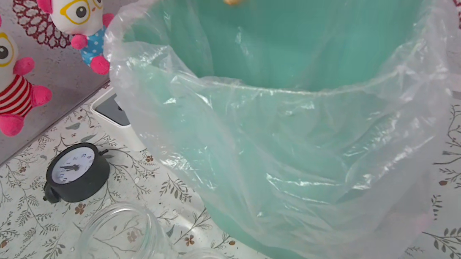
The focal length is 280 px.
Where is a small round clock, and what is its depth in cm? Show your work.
Location: (79, 167)
Opposite edges: (44, 197), (101, 155)
Span in pixels = √((101 − 44)² + (197 − 155)²) = 71 px
Physical span ≈ 11.2 cm
Distance = focal length × physical span / span in pixels = 280 × 11.2 / 71 = 44.2 cm
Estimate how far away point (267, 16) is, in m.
0.334
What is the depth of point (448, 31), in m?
0.158
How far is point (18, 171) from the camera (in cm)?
53.5
